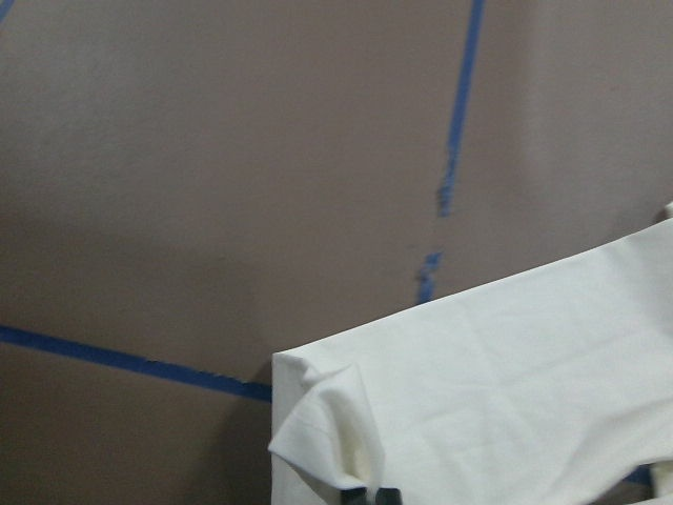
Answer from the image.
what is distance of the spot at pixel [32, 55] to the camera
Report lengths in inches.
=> 15.7
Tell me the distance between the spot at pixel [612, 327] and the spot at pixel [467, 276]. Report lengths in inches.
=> 3.9
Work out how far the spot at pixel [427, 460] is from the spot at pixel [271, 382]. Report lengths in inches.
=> 4.1
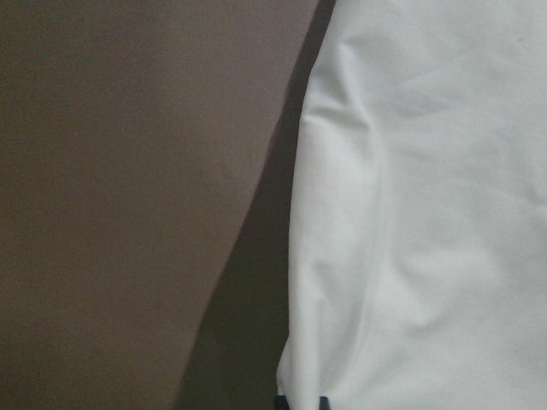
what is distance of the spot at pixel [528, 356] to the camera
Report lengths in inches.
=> 7.8
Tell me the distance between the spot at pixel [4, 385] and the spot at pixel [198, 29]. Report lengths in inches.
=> 7.2
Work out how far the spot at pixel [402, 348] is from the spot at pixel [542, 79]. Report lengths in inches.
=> 5.9
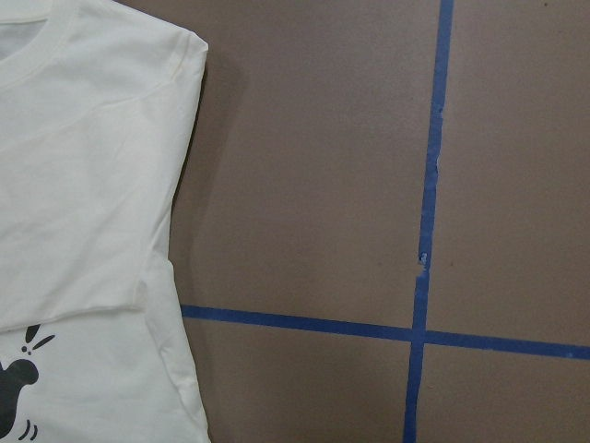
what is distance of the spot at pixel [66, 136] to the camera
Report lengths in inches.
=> 14.2
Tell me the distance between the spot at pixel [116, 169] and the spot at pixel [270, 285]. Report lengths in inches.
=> 6.3
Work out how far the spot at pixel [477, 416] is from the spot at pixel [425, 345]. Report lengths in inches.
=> 2.6
